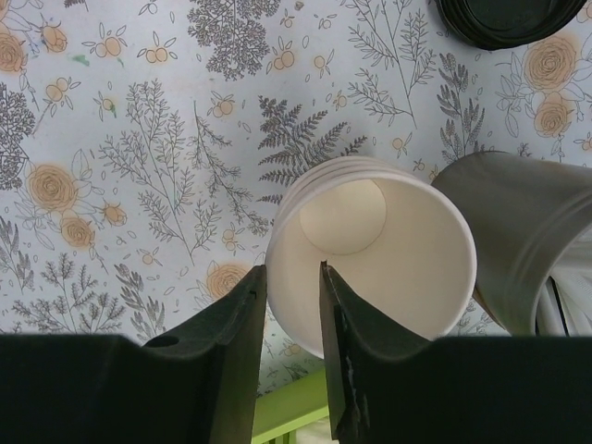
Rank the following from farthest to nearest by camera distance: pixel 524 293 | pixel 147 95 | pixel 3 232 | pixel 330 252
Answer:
pixel 3 232 → pixel 147 95 → pixel 330 252 → pixel 524 293

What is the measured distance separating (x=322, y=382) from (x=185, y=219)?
0.608 feet

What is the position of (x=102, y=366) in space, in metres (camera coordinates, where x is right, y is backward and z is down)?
(-0.017, -0.032, 0.013)

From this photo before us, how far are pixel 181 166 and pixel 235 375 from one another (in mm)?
252

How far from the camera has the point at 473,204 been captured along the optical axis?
23.6 centimetres

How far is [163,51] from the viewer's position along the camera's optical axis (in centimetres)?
27.4

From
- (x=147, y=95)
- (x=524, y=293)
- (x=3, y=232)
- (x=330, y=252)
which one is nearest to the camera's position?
(x=524, y=293)

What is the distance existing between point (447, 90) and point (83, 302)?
366mm

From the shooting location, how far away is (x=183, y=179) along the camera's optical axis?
0.991ft

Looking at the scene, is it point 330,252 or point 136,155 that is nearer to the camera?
point 330,252

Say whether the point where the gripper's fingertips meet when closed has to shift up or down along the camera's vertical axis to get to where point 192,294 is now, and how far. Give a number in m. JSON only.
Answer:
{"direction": "down", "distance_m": 0.044}

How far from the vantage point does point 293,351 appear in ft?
1.147

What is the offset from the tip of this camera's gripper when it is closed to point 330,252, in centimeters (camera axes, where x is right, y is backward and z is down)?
(2.6, -10.8, -0.1)

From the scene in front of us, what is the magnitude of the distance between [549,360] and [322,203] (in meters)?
0.221

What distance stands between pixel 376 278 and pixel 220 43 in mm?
206

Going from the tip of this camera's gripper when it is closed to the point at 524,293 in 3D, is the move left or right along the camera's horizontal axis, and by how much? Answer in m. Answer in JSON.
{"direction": "right", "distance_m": 0.107}

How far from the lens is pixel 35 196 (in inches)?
12.08

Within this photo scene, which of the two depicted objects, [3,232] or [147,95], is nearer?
[147,95]

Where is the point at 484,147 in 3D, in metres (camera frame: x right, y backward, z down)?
(0.153, -0.293, -0.064)

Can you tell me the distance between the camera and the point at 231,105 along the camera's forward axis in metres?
0.285

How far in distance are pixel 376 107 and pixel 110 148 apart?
8.53 inches

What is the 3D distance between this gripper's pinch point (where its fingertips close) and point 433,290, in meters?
0.072

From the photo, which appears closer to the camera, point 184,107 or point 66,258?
point 184,107

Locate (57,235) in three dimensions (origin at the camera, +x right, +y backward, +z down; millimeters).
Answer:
(-210, -317, 8)

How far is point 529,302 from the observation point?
0.535 ft

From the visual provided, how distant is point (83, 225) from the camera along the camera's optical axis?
314 millimetres

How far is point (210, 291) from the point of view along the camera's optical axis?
332 millimetres
